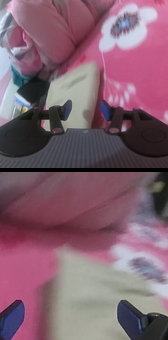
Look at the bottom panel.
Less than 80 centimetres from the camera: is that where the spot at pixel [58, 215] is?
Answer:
Yes
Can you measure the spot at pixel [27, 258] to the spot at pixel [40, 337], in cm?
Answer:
Roughly 20 centimetres
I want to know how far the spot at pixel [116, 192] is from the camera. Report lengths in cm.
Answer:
Roughly 50 centimetres
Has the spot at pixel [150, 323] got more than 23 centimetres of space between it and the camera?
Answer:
No
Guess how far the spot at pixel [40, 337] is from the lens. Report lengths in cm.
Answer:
Roughly 26 centimetres
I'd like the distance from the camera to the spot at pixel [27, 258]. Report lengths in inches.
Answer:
Roughly 16 inches
